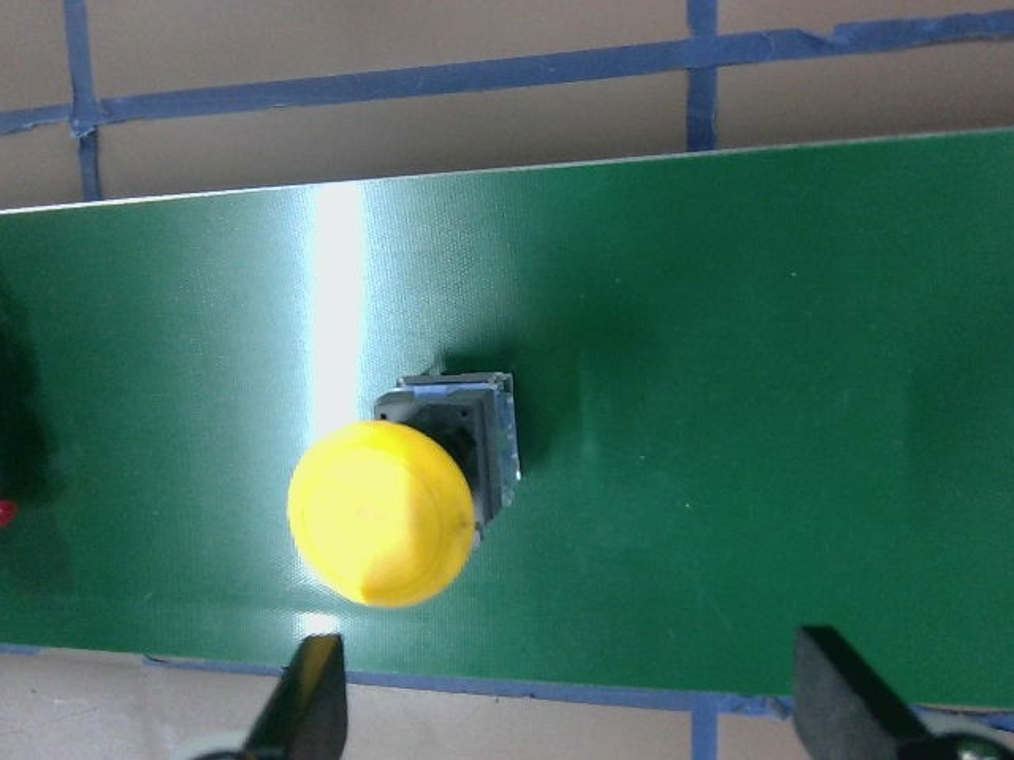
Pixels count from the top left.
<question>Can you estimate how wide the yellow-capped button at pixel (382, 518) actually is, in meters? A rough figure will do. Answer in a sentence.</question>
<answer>The yellow-capped button at pixel (382, 518) measures 0.04 m across.</answer>
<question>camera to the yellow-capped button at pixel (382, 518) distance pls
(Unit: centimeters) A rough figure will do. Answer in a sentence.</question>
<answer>Measured from the camera, the yellow-capped button at pixel (382, 518) is 15 cm away.</answer>
